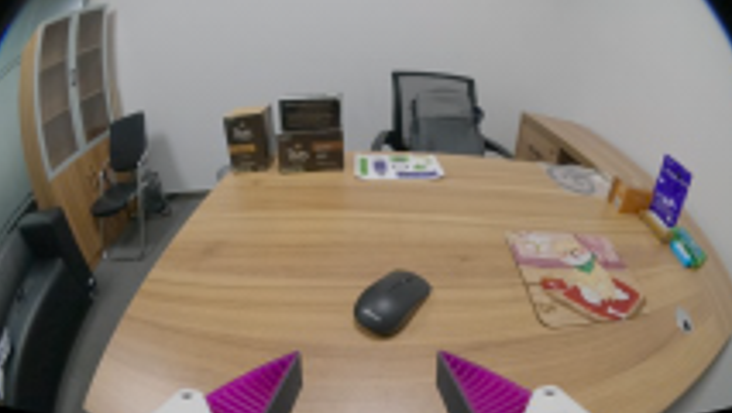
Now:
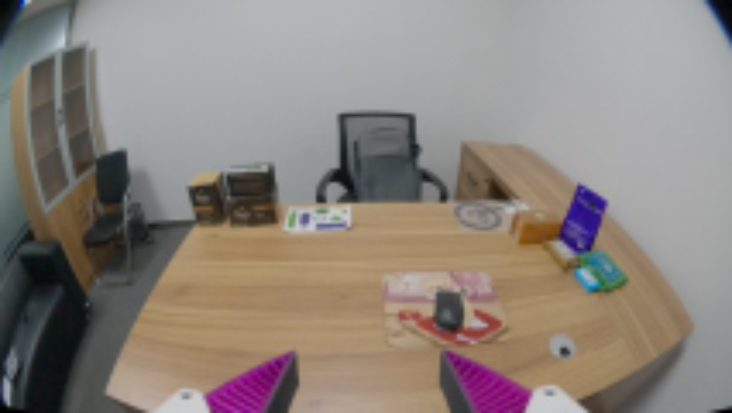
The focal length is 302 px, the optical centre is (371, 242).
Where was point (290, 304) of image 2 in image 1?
[389, 268]
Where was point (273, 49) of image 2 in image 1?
[314, 6]
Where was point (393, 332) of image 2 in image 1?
[544, 306]
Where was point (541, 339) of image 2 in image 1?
[669, 312]
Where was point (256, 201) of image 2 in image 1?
[318, 137]
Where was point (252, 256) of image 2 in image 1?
[316, 205]
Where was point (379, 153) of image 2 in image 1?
[440, 114]
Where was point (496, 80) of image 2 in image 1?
[548, 55]
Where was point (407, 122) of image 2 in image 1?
[466, 85]
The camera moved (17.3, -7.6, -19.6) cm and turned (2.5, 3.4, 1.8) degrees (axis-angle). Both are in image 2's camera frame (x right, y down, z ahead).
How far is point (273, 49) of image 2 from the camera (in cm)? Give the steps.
Match in image 1: (314, 6)
Lens distortion: too large to triangulate
Depth: about 155.7 cm
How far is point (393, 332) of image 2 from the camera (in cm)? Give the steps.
Match in image 1: (544, 306)
Lens distortion: too large to triangulate
Depth: about 55.9 cm
